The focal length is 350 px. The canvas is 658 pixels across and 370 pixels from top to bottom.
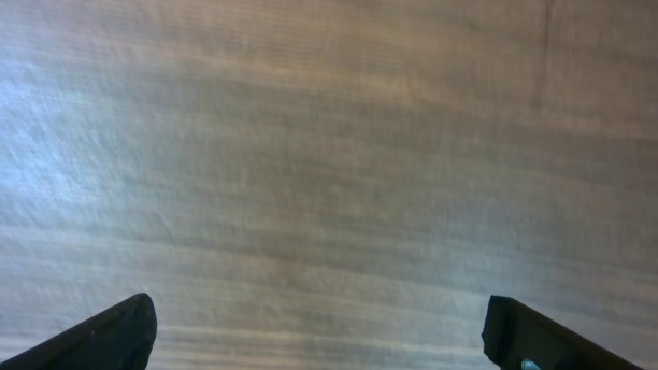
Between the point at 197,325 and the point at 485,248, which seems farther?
the point at 485,248

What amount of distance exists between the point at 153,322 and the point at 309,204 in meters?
0.090

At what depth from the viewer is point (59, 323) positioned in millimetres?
151

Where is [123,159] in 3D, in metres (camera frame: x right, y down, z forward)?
(-0.096, -0.012, 0.161)

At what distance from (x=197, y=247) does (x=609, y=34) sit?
257 millimetres

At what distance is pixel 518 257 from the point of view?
182mm

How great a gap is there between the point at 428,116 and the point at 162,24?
142 millimetres

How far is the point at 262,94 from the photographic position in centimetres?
17.3

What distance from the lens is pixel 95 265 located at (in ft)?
0.509

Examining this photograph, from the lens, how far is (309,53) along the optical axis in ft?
0.586

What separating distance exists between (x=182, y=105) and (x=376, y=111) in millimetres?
96

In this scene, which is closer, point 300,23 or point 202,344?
point 202,344

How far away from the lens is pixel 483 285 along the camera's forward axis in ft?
0.583

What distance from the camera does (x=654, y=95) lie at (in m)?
0.203

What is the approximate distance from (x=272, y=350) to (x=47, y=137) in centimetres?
14.3

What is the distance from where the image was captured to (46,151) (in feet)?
0.516

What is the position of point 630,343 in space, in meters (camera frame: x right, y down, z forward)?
(0.160, 0.084, 0.185)

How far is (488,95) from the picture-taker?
0.622 ft

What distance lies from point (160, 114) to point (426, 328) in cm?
16.6

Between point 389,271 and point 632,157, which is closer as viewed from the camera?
point 389,271

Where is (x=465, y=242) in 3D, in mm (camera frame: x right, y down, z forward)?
(70, 29, 179)
